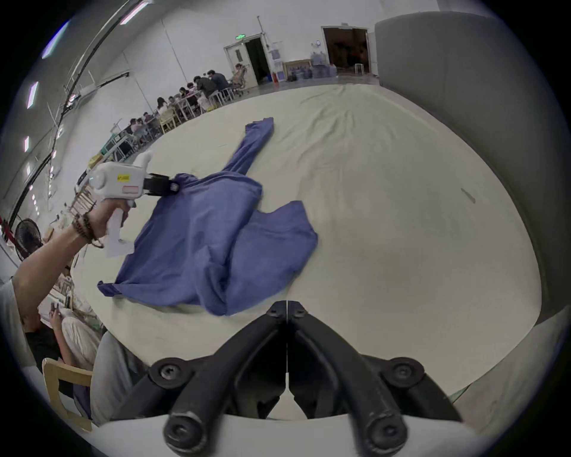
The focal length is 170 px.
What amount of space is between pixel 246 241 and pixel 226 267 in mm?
48

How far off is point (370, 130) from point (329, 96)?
1.482 feet

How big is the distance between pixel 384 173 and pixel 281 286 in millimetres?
271

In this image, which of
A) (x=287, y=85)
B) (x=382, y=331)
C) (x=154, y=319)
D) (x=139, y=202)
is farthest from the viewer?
(x=287, y=85)

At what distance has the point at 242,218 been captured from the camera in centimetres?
26.1

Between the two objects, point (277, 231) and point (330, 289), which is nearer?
point (330, 289)

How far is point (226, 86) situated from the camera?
354.3 centimetres

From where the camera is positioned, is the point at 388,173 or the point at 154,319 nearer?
the point at 154,319

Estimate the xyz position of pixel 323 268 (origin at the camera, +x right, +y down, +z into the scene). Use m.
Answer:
(0.048, 0.050, 0.205)

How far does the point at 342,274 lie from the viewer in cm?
19.5

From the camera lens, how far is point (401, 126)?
1.232 feet

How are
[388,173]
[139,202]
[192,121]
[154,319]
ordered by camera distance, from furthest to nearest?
[192,121] → [139,202] → [388,173] → [154,319]

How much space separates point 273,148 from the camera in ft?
1.321

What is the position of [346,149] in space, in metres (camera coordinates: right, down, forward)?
(0.139, -0.180, 0.341)

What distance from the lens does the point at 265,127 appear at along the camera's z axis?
0.467 m

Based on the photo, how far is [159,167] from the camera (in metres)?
0.591

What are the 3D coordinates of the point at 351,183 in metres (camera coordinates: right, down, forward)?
(0.117, -0.079, 0.276)

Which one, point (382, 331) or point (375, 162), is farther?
point (375, 162)

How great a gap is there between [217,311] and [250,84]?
740.8cm

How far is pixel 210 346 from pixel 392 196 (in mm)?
350

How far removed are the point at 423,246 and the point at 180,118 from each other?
20.656 ft

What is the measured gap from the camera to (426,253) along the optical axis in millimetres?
175

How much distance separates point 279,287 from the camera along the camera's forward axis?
0.656ft
